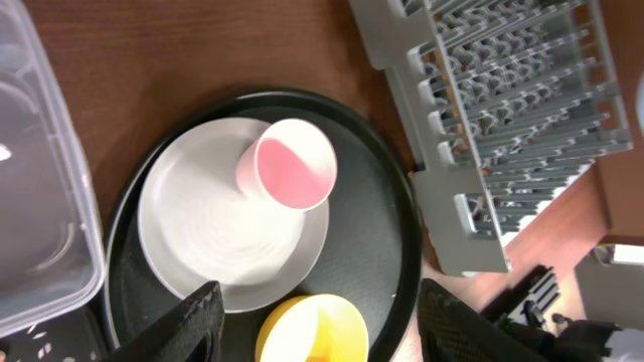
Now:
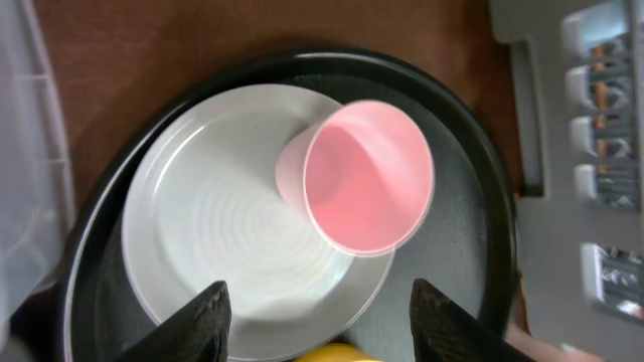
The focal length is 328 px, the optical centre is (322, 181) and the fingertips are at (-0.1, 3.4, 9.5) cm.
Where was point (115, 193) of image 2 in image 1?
[128, 206]
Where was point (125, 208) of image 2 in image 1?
[138, 214]
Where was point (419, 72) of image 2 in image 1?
[323, 97]
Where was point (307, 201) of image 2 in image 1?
[264, 189]
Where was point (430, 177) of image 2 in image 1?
[333, 160]
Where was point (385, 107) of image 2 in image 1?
[299, 121]
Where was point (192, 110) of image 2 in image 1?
[173, 143]
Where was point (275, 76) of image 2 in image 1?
[226, 113]
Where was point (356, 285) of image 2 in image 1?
[305, 250]
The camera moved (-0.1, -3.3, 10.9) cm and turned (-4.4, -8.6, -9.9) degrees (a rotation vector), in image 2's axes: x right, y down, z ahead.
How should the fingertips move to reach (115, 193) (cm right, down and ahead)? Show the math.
Same point in image 1: (128, 206)
Lens distortion: small
Corrected for the turn = (128, 206) rotated by (4.4, 8.6, 9.9) degrees = (190, 153)
Parallax in x = 190 - 115 = 75 px
Pixels from centre = 190 - 322 = -132 px
Depth = (focal length * move right - pixels from centre * move ahead) / parallax = (328 * (-0.1) - (-132) * 10.9) / 75 = (-32.8 - (-1438.8)) / 75 = 1406 / 75 = 18.7 cm
Right of the camera = (x - centre x) * depth / focal length = (115 - 322) * 18.7 / 328 = -11.8 cm
Down from the camera = (y - centre y) * depth / focal length = (193 - 181) * 18.7 / 328 = 0.7 cm
Offset = (right, down, depth) - fingertips = (-11.8, 0.7, 18.7) - (-0.1, 3.4, 9.5) = (-11.7, -2.7, 9.2) cm
Between the fingers? no
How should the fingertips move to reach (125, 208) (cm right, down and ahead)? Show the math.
Same point in image 1: (138, 214)
Lens distortion: small
Corrected for the turn = (138, 214) rotated by (4.4, 8.6, 9.9) degrees = (198, 162)
Parallax in x = 198 - 125 = 73 px
Pixels from centre = 198 - 322 = -124 px
Depth = (focal length * move right - pixels from centre * move ahead) / parallax = (328 * (-0.1) - (-124) * 10.9) / 73 = (-32.8 - (-1351.6)) / 73 = 1318.8 / 73 = 18.1 cm
Right of the camera = (x - centre x) * depth / focal length = (125 - 322) * 18.1 / 328 = -10.9 cm
Down from the camera = (y - centre y) * depth / focal length = (208 - 181) * 18.1 / 328 = 1.5 cm
Offset = (right, down, depth) - fingertips = (-10.9, 1.5, 18.1) - (-0.1, 3.4, 9.5) = (-10.8, -1.9, 8.6) cm
Between the fingers? no
